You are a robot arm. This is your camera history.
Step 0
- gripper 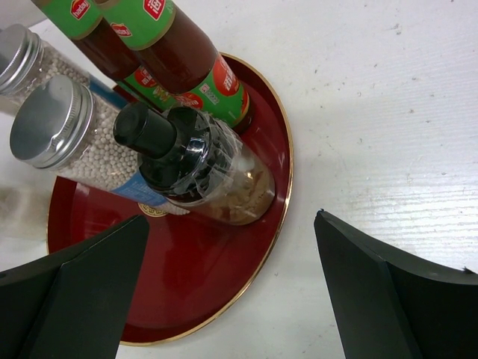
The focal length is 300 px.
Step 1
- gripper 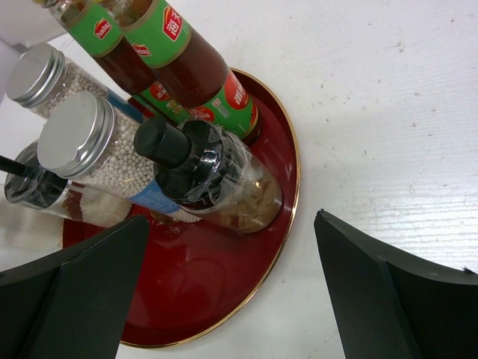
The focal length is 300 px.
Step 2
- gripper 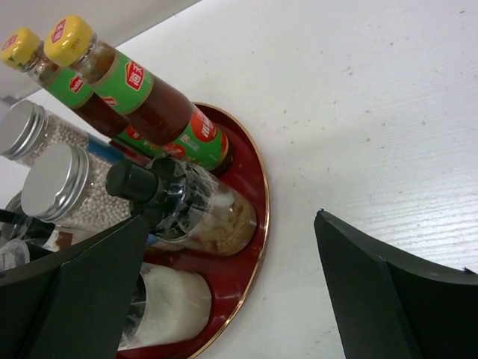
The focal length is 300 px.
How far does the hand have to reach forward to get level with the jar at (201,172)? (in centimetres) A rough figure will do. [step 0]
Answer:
About 3 centimeters.
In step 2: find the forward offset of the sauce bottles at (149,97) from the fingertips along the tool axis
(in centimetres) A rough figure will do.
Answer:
About 11 centimeters.
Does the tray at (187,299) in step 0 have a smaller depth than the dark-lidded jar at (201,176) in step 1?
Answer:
Nope.
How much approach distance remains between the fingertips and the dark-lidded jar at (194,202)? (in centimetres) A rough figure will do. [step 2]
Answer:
About 4 centimeters.
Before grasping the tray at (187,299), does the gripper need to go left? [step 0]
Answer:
Yep.
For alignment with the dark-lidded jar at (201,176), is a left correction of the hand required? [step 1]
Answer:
Yep.
